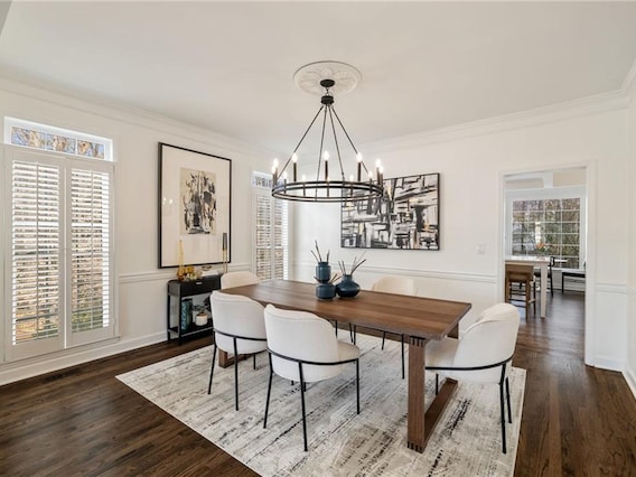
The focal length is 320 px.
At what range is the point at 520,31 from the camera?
216 cm

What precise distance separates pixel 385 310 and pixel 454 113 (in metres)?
2.53

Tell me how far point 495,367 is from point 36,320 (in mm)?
3869

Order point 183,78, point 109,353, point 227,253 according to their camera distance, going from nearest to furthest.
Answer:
point 183,78 < point 109,353 < point 227,253

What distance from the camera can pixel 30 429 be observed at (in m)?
2.21

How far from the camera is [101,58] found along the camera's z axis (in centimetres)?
255

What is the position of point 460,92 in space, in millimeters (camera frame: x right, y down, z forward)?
(1373, -1406, 3076)

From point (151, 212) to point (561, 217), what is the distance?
355 inches

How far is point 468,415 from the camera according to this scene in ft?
7.72

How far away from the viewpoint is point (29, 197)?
9.67 ft

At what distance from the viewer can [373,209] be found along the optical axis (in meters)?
4.76

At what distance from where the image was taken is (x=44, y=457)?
194 cm

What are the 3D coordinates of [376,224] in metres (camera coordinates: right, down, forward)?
(0.87, -0.21, 4.74)

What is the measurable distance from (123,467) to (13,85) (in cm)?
330

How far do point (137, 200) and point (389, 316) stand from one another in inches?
123

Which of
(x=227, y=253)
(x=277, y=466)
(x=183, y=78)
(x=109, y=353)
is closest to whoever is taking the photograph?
(x=277, y=466)

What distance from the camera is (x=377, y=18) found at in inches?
80.2

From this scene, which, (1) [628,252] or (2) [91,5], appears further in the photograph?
(1) [628,252]

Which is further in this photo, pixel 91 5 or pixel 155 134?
pixel 155 134

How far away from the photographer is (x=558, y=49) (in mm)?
2364

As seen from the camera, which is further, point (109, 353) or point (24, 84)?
point (109, 353)

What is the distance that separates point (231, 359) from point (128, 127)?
281 cm

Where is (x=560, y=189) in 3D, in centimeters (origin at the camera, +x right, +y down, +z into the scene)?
(599, -121, 789)
